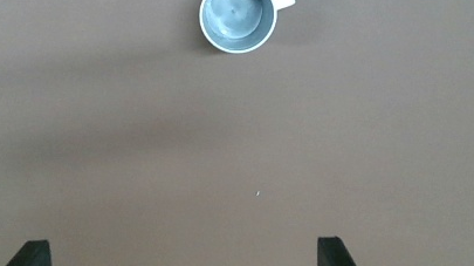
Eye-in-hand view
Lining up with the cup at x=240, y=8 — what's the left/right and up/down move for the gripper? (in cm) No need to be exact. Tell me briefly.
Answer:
You'd go 5 centimeters right and 10 centimeters up.
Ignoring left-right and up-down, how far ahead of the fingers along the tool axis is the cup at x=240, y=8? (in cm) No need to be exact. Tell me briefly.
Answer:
Approximately 43 centimeters.
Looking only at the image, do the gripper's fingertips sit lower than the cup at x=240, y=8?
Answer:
Yes.
